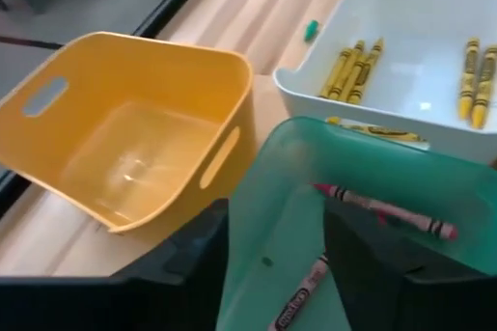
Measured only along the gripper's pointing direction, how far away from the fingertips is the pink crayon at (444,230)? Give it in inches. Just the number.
2.6
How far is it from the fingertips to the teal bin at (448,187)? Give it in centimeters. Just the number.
11.6
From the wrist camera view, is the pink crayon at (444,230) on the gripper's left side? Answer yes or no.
no
